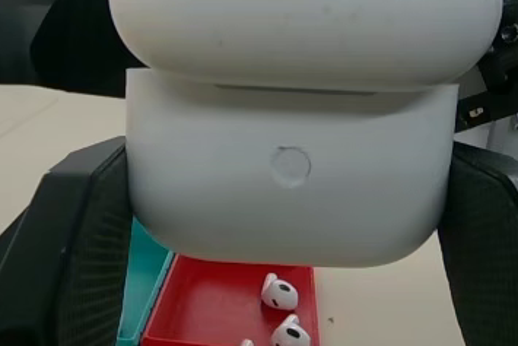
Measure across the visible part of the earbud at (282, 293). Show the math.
Physical span ~ 1.9 cm
Edge pixels: (263, 288), (299, 298)
Apparent span = sqrt((299 - 263)**2 + (298 - 288)**2) = 37 px
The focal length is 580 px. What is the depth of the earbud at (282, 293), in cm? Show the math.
Depth = focal length * physical span / apparent span = 580 * 1.9 / 37 = 29.8 cm
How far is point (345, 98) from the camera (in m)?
0.083
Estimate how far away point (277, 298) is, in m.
0.293
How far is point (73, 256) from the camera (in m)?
0.066
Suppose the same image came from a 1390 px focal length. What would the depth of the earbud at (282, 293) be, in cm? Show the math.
Depth = focal length * physical span / apparent span = 1390 * 1.9 / 37 = 71.4 cm
